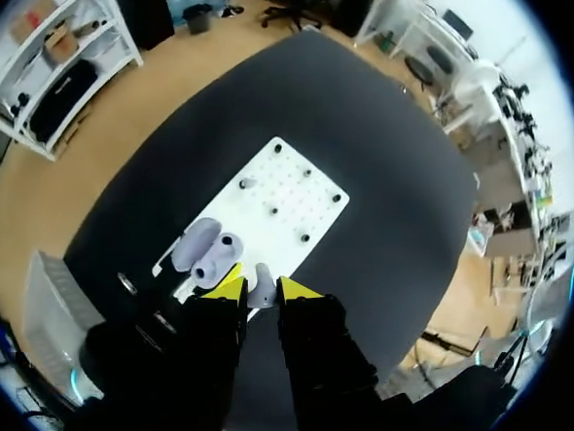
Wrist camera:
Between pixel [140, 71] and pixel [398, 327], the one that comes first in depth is pixel [398, 327].
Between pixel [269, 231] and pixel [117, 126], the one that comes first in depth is pixel [269, 231].
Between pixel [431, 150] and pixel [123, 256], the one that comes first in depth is pixel [123, 256].
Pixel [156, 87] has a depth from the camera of 107.3 centimeters.
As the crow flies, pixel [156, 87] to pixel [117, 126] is 41.7 centimeters.
